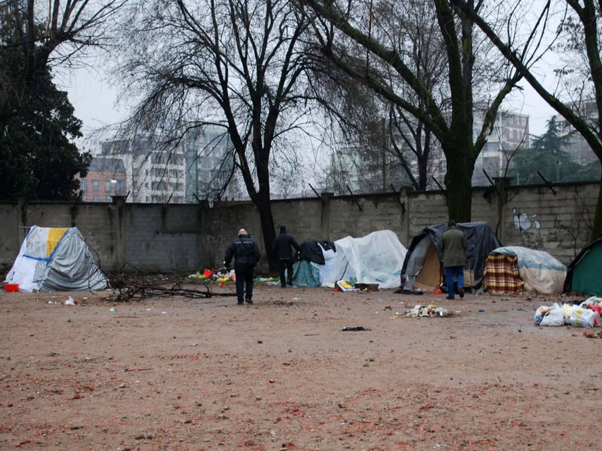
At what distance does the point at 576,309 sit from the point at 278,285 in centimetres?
1273

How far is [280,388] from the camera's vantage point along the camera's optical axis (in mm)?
6671

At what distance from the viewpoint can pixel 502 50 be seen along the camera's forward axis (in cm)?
1590

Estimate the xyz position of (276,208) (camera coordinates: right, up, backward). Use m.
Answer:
(-0.94, 0.66, -27.43)

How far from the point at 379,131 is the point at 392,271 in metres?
5.38

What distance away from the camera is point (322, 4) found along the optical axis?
18.3 metres

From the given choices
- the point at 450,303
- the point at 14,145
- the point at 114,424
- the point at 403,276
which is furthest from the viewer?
the point at 14,145

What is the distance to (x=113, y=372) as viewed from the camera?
7.58 metres

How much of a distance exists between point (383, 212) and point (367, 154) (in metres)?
2.02

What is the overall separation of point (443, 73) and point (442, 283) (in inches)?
569

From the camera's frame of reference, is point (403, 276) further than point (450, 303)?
Yes

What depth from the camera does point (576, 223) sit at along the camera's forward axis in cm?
1930

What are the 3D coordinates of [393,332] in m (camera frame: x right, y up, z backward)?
(1.37, -1.59, -10.44)

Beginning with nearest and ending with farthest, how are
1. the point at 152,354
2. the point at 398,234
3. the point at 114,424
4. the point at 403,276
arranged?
the point at 114,424 < the point at 152,354 < the point at 403,276 < the point at 398,234

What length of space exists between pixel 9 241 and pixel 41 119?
21.2ft

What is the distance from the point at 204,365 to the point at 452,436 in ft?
11.7

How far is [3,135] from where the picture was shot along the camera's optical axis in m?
29.4

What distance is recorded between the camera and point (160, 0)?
23.6 m

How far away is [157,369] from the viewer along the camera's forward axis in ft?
25.5

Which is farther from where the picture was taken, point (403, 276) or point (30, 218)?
point (30, 218)

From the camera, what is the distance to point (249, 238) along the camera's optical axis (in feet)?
51.3

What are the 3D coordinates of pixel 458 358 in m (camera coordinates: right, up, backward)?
(1.81, -1.53, -8.12)
